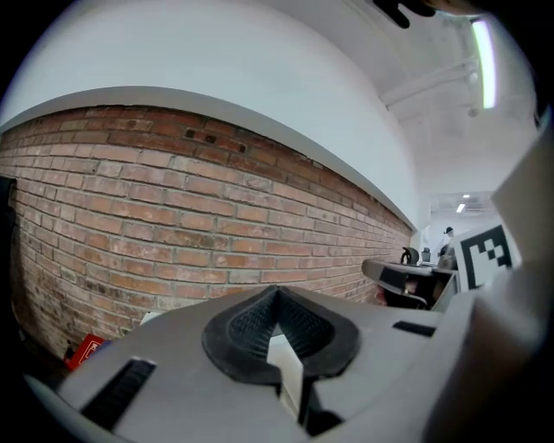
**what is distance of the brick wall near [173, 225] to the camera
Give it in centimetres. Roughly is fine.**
It's 35 centimetres away.

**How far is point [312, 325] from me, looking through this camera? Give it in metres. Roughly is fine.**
It's about 0.06 metres away.

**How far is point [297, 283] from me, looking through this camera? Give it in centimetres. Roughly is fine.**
The camera is 57 centimetres from point [297, 283].

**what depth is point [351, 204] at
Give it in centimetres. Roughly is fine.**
Around 75 centimetres.

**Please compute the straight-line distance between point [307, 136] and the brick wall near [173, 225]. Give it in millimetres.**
Estimated: 538 millimetres.

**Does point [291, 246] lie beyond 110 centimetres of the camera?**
no

